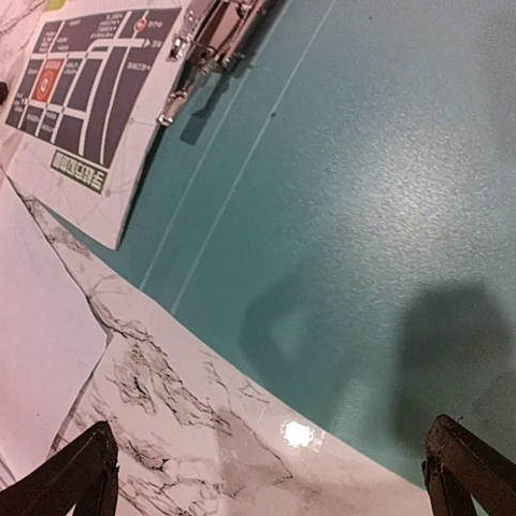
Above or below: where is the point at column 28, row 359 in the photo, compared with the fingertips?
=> above
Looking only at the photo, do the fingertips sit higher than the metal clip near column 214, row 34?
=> no
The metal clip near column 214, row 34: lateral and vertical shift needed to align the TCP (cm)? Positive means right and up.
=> [-2.5, +11.7]
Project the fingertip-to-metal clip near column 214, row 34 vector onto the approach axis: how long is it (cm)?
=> 10.9
